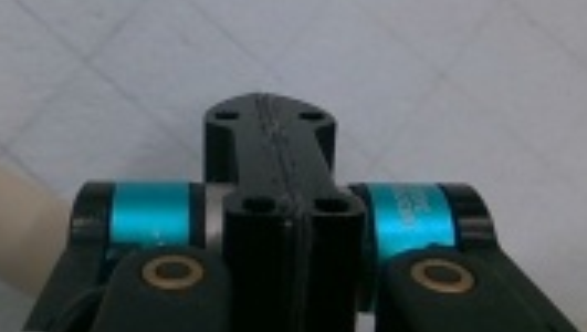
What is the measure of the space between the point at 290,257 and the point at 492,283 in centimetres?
1.9

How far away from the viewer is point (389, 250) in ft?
0.262

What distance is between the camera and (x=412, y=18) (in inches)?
5.16

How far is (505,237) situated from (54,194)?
0.249ft

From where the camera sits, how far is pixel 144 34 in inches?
4.70

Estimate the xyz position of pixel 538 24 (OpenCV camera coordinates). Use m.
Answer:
(0.044, -0.026, 0.136)

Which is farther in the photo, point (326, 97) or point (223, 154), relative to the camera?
point (326, 97)

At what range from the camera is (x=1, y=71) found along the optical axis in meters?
0.113

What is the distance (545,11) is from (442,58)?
22mm

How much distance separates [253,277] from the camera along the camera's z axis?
0.074m

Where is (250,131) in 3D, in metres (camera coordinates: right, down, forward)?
(-0.006, -0.004, 0.089)

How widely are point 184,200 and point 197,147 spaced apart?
41 millimetres

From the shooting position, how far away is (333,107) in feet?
0.411

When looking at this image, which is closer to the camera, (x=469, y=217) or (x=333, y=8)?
(x=469, y=217)

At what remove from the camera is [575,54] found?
13.7 cm

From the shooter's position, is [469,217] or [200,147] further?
[200,147]

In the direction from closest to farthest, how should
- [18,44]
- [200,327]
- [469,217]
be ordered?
[200,327] → [469,217] → [18,44]

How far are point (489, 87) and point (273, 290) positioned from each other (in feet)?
0.240

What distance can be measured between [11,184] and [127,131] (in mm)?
21

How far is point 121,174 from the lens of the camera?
115 mm

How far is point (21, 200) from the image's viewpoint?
10.6 cm

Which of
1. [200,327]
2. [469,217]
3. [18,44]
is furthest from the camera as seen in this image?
[18,44]

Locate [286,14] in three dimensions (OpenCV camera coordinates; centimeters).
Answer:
(-0.1, -2.6, 12.6)
